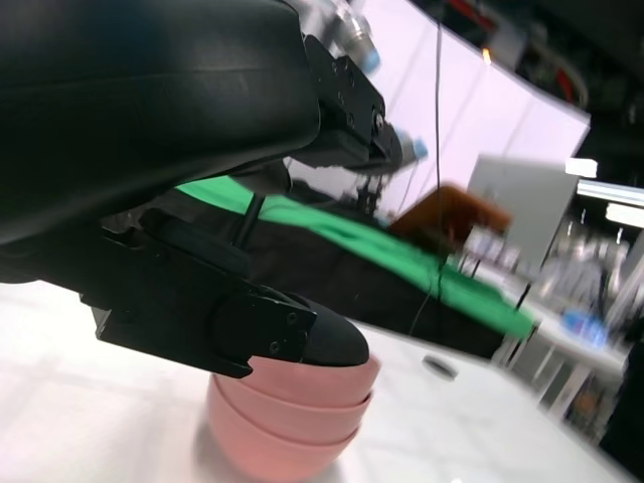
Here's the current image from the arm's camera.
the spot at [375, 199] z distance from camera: 1.40 metres.
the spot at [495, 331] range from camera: 1.00 metres.
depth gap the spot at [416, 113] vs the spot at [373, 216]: 0.69 metres.
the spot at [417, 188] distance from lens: 2.07 metres.
